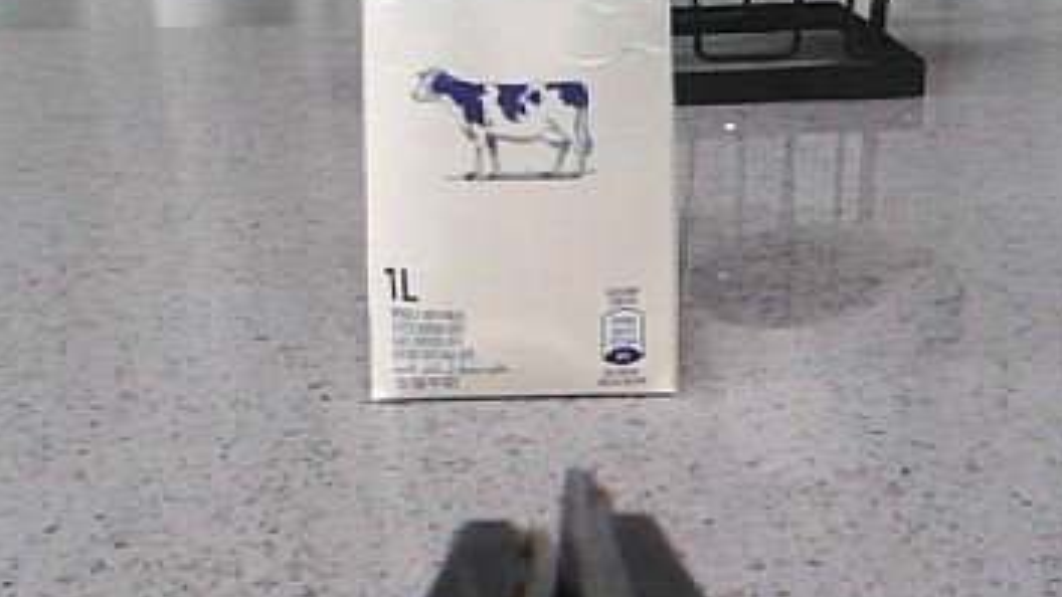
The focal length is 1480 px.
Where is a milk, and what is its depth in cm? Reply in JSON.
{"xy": [517, 7], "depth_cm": 31.5}
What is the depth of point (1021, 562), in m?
0.29
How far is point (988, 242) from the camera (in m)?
0.46
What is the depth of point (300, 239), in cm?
46.8
